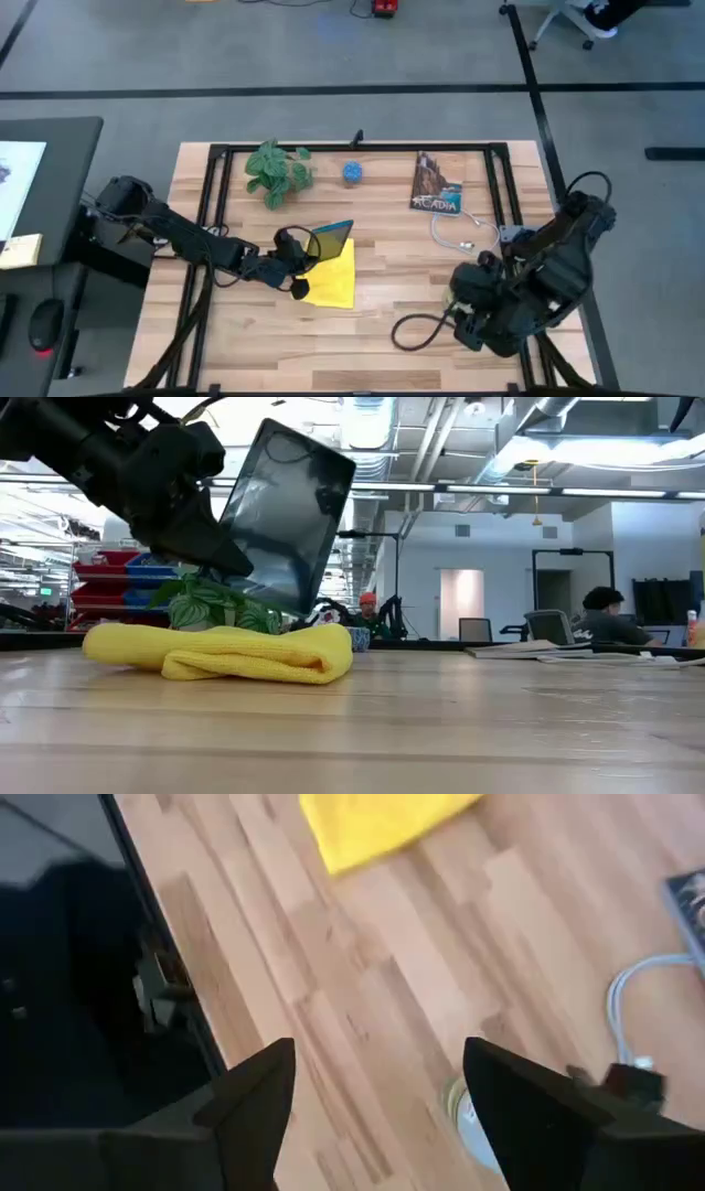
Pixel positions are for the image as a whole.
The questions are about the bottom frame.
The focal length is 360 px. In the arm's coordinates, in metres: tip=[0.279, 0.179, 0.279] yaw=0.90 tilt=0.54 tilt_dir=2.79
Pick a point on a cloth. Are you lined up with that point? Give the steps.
Cloth: at (375, 820)
Going straight down, the gripper lands at: (412, 1051)
Gap right in the image ≈ -0.035 m
Gap up in the image ≈ 0.263 m
Image right, in the arm's axes = (cos(yaw), sin(yaw)) = (cos(0.90), sin(0.90)) = (0.622, 0.783)
Image up, in the arm's axes = (-sin(yaw), cos(yaw)) = (-0.783, 0.622)
Move = gap right × image right + gap up × image up = -0.035 × (0.622, 0.783) + 0.263 × (-0.783, 0.622) = (-0.228, 0.136) m
Goal = tip + move = (0.279, 0.179) + (-0.228, 0.136) = (0.051, 0.315) m
Distance to move = √((-0.228)² + 0.136²) = 0.265 m
Lined up (within 0.02 m)? 0.265 ≥ 0.02, so no
